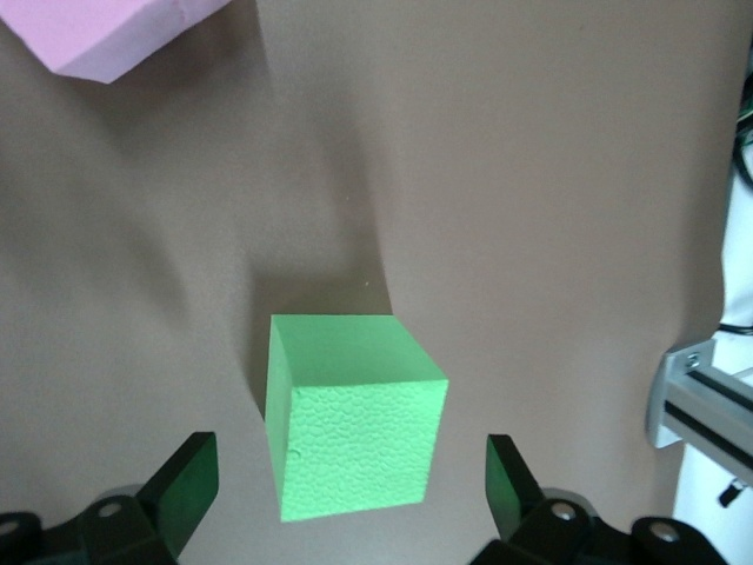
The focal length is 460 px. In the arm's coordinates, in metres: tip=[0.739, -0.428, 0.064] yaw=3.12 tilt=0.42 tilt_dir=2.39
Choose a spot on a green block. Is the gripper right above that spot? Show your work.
Green block: at (357, 393)
Where the gripper would land: (348, 451)
Gap right in the picture ~ 0.004 m
Gap up in the picture ~ 0.024 m
Picture right, in the arm's axes = (cos(yaw), sin(yaw)) = (cos(3.12), sin(3.12)) = (-1.000, 0.022)
Picture up, in the arm's axes = (-sin(yaw), cos(yaw)) = (-0.022, -1.000)
Move = gap right * picture right + gap up * picture up = 0.004 * (-1.000, 0.022) + 0.024 * (-0.022, -1.000) = (-0.005, -0.024) m
Target = tip + move = (0.739, -0.428) + (-0.005, -0.024) = (0.734, -0.452) m
Distance to move = sqrt((-0.005)**2 + (-0.024)**2) = 0.025 m
Lined up (within 0.02 m)? 0.025 >= 0.02, so no
